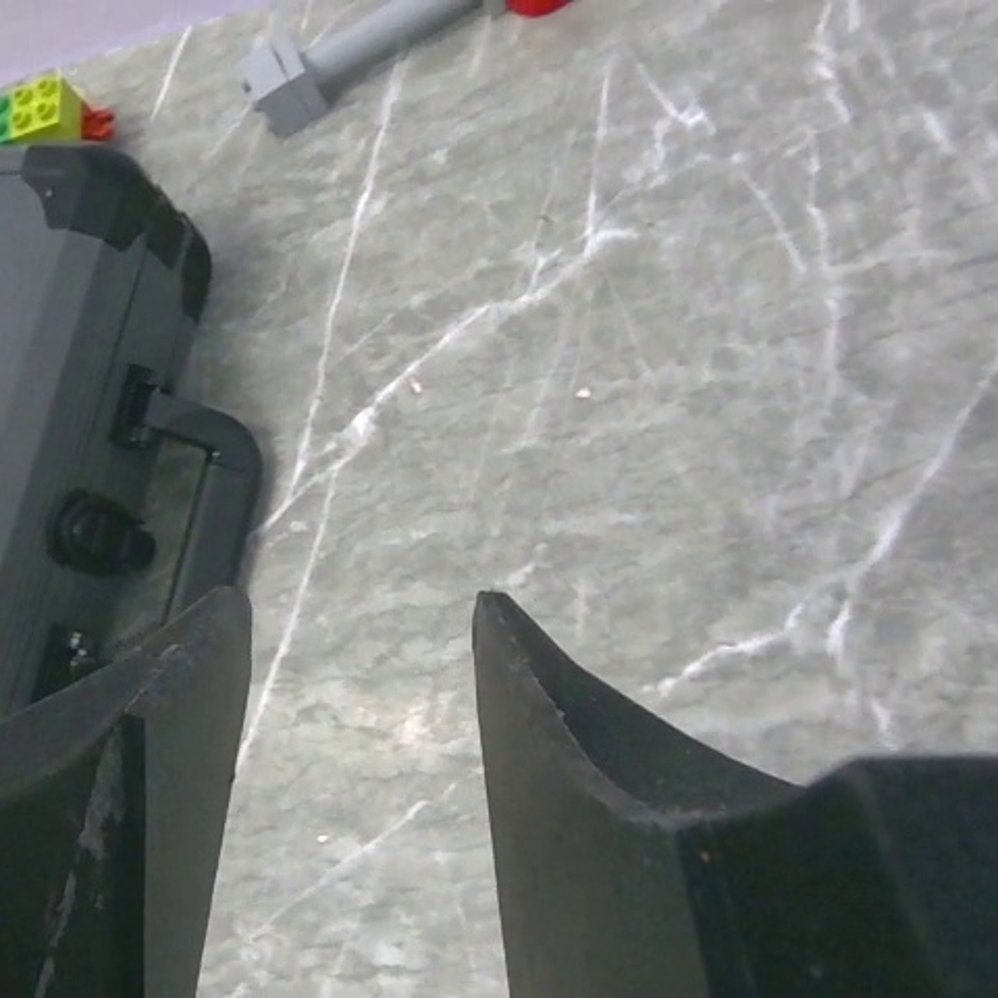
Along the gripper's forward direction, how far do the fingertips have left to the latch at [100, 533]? Looks like 6.2in.
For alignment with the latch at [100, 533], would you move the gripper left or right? It's left for the latch at [100, 533].
